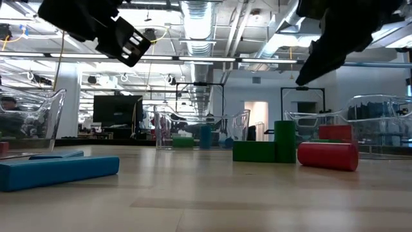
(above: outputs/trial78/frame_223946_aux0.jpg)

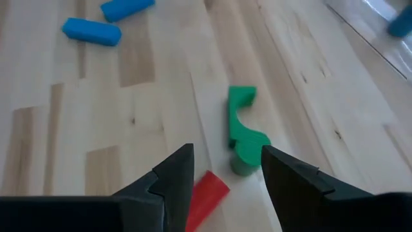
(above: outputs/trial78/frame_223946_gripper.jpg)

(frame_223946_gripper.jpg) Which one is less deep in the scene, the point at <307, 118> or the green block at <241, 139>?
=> The green block at <241, 139> is closer to the camera.
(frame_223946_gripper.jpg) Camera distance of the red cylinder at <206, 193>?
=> Estimated at 18.6 cm.
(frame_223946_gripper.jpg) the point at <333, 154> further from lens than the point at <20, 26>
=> No
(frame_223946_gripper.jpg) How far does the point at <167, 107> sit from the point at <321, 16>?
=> About 25.6 cm apart.
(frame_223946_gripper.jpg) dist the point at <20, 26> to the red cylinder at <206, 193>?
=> Around 35.9 cm.
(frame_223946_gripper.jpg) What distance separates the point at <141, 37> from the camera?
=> I'd say 29.0 cm.
